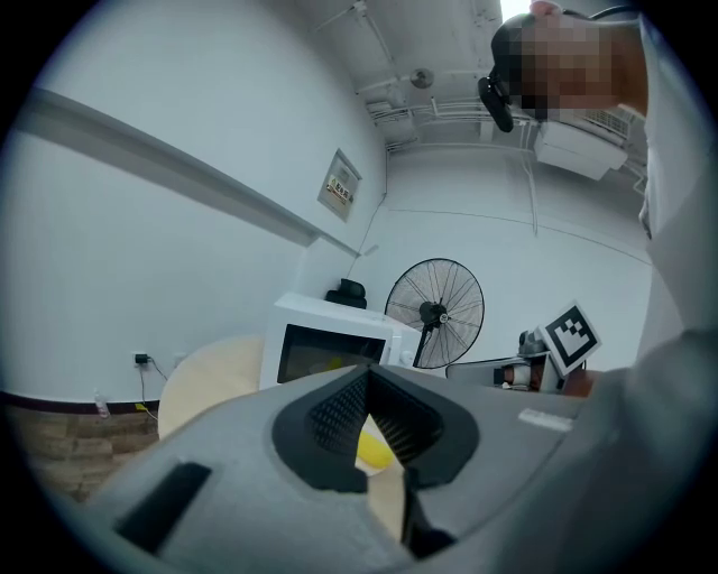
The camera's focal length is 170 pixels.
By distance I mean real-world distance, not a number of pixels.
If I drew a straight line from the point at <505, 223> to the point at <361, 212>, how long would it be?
roughly 5.0 ft
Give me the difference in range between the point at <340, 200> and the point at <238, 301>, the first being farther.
roughly 1.6 ft
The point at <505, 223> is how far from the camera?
roughly 4.4 ft
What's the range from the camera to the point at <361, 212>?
roughly 5.9 ft
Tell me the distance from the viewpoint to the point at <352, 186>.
roughly 5.3 ft
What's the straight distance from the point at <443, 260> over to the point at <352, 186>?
roughly 3.9 ft
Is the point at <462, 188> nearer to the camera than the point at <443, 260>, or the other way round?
the point at <443, 260>
